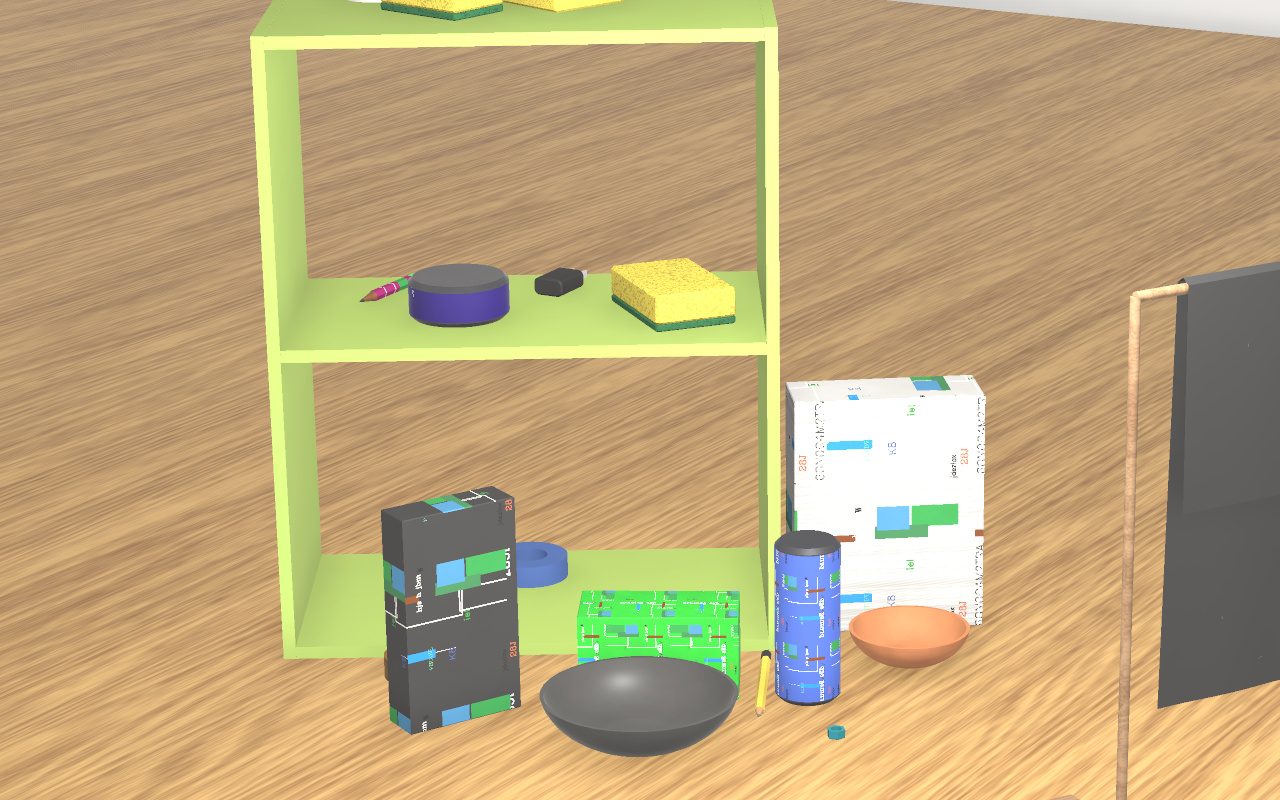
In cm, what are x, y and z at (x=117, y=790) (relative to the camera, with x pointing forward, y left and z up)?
(243.8, 39.7, -29.7)

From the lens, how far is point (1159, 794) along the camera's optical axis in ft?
7.865

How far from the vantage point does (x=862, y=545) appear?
106.57 inches

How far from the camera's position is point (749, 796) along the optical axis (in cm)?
240.7

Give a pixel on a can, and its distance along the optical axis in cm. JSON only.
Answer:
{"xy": [458, 295], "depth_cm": 265.7}

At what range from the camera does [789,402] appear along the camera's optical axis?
269.9cm

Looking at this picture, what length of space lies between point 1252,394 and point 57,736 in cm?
97.7

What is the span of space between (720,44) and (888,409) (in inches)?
105.04

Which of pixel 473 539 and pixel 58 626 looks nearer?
pixel 473 539

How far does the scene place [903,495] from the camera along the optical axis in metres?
2.697

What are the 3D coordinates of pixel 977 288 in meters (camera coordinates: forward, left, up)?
(3.784, -0.398, 0.132)

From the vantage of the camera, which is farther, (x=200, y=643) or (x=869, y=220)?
(x=869, y=220)

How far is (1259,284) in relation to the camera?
87.57 inches

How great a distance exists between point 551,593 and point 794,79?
2.309 m

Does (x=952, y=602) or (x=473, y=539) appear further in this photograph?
(x=952, y=602)

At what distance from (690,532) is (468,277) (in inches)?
16.29

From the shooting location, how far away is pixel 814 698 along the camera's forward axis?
2.567 m

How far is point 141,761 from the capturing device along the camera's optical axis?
2.490 meters
